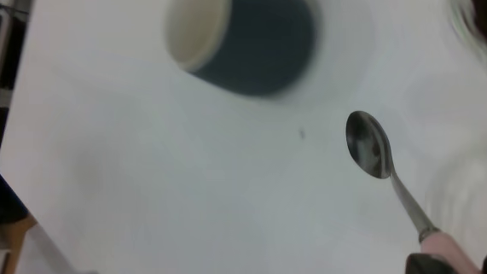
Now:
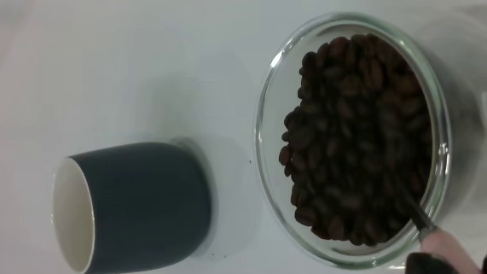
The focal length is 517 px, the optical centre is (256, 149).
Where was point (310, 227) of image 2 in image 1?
[483, 43]
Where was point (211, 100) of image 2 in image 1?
out of view
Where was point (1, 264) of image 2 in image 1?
[26, 80]
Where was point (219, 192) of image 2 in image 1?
[323, 43]
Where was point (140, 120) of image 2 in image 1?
out of view
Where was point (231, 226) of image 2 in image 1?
[325, 76]
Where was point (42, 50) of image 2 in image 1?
out of view
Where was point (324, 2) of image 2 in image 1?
out of view
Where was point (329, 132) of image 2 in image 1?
out of view
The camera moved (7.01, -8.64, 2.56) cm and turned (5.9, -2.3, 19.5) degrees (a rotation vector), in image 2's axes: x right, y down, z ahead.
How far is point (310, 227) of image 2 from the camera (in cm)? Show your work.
Match in image 1: (483, 43)
Lens distortion: small
Without the rotation = (483, 43) rotated by (-5.9, 2.3, -19.5) degrees = (463, 23)
Disparity in y = 23 - 227 = -204 px
Pixels from centre = 23 - 149 = -126 px
Depth = (focal length * move down - pixels from centre * move ahead) / disparity = (517 * (-8.64) - (-126) * 2.56) / (-204) = (-4466.88 - (-322.56)) / (-204) = -4144.32 / (-204) = 20.3 cm
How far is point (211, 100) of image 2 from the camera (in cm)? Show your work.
Match in image 1: out of view, so can't triangulate
Depth: about 37.0 cm
